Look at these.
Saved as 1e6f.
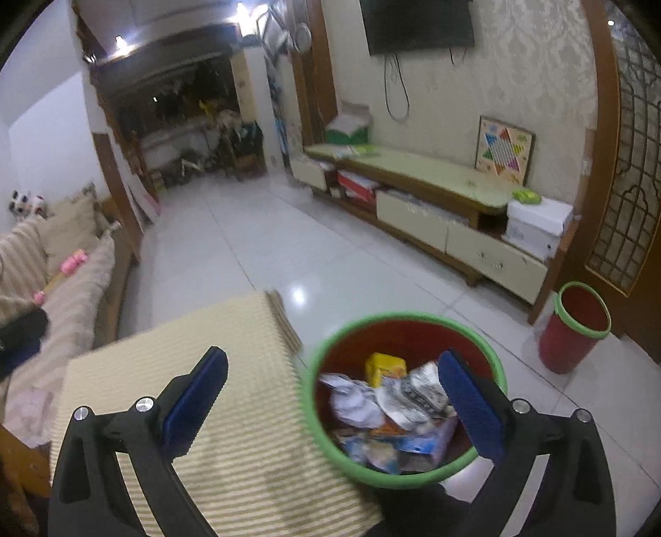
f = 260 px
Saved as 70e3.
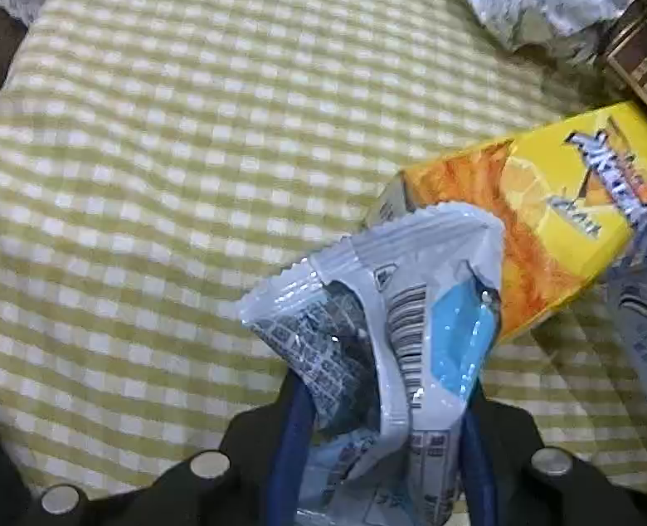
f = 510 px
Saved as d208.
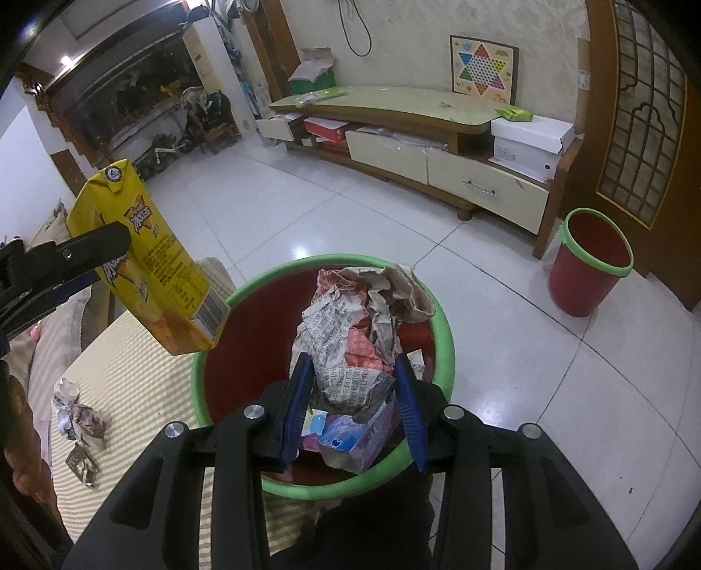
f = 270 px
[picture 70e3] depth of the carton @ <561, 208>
about 0.15m
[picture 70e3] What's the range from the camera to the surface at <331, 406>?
about 0.11m
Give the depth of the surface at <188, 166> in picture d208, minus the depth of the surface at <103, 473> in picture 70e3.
2.41m
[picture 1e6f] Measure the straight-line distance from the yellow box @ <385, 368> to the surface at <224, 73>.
about 4.36m
